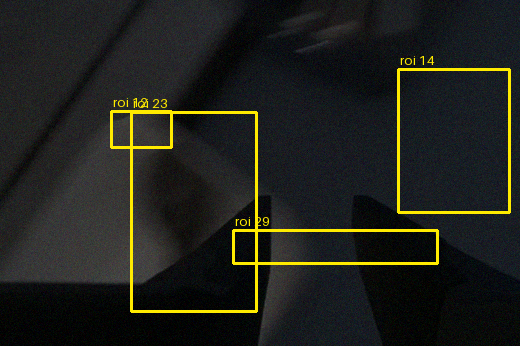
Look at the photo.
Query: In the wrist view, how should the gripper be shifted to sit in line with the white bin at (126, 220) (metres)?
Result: About 0.086 meters left and 0.043 meters down.
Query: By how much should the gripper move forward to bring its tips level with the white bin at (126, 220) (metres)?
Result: It's 0.064 meters.
